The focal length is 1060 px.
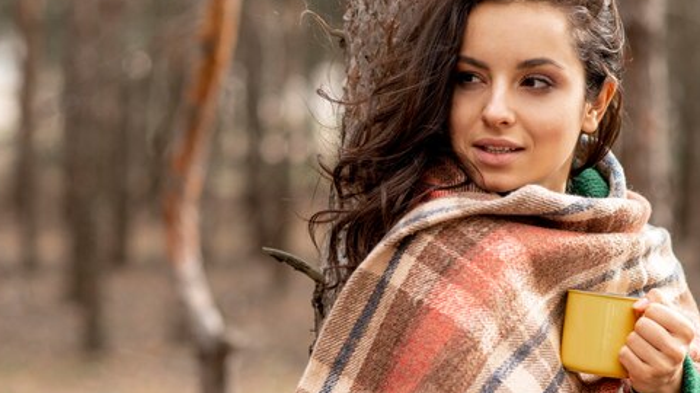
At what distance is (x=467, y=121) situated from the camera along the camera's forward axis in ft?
6.56

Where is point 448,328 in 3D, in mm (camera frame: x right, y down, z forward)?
(166, 221, 1787)

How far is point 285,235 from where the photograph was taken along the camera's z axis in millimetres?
17227

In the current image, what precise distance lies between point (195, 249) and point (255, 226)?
418 inches

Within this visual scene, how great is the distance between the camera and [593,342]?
1878 millimetres

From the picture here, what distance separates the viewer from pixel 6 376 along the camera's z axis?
11363 millimetres

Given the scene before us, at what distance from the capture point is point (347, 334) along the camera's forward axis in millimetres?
1875

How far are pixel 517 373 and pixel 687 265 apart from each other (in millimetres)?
18310

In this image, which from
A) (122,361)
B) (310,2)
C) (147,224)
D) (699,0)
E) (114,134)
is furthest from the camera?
(147,224)

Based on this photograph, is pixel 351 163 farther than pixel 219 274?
No

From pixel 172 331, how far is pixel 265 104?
4.73 meters

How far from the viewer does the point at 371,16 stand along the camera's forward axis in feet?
7.43

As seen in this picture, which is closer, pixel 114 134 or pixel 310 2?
pixel 310 2

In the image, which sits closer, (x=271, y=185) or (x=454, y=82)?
(x=454, y=82)

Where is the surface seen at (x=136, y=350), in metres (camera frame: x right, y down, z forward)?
(-2.65, 1.90, 13.14)

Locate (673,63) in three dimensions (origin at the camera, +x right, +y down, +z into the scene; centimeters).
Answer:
(606, -250, 2000)

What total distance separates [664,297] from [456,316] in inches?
17.7

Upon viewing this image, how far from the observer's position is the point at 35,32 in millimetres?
17819

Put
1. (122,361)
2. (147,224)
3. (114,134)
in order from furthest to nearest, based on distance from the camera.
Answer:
1. (147,224)
2. (114,134)
3. (122,361)

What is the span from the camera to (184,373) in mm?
12139

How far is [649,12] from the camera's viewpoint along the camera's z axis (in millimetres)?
6021

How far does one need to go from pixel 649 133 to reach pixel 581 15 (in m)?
4.13

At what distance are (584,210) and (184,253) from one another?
19.7ft
